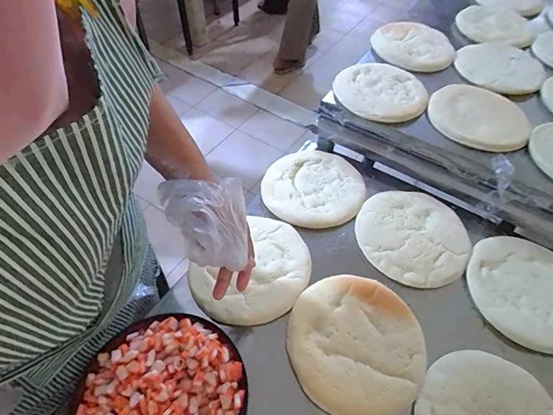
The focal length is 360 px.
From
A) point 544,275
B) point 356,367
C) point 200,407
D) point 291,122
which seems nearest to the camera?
point 200,407

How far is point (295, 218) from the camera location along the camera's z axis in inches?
26.35

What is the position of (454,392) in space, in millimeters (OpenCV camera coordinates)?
(245, 254, 501)

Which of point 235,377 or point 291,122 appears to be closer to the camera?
point 235,377

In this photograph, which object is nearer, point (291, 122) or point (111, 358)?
point (111, 358)

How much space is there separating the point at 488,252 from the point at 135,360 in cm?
60.1

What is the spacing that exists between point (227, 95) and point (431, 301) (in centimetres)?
174.4

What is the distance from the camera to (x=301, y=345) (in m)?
0.521

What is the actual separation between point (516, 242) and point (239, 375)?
54.4 cm

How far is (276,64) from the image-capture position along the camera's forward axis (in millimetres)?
2263

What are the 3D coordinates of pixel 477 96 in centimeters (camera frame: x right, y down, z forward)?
(45.1, -24.9, 81.9)

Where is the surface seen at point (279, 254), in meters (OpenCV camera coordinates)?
(0.004, 0.080, 0.619)

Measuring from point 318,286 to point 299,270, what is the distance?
0.040 m

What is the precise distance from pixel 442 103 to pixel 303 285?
0.501 metres

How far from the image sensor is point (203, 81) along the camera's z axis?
6.888 feet

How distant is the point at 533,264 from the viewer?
0.638 meters

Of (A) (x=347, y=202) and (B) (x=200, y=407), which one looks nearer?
(B) (x=200, y=407)

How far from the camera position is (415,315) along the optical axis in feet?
1.875

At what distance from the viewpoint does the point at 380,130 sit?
74.2 cm

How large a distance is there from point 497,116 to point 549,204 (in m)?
0.208

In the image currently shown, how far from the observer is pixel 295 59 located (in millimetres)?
2189

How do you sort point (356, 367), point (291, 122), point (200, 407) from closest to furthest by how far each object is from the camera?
point (200, 407) < point (356, 367) < point (291, 122)

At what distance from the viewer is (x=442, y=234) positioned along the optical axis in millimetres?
650
